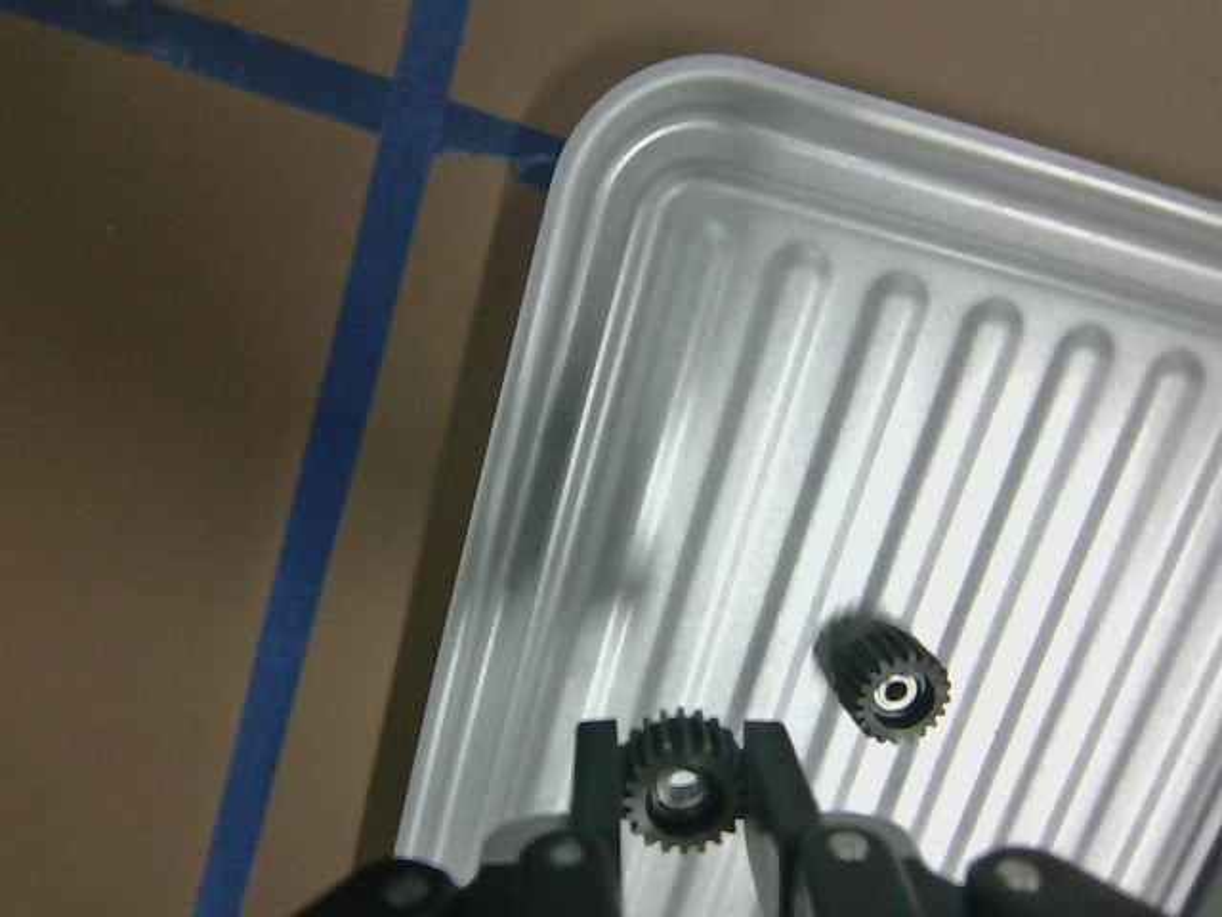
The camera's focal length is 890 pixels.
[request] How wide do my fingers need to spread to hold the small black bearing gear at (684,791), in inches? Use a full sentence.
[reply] The estimated width of the small black bearing gear at (684,791) is 0.7in.
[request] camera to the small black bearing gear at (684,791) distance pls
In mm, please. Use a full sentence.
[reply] The depth of the small black bearing gear at (684,791) is 145mm.
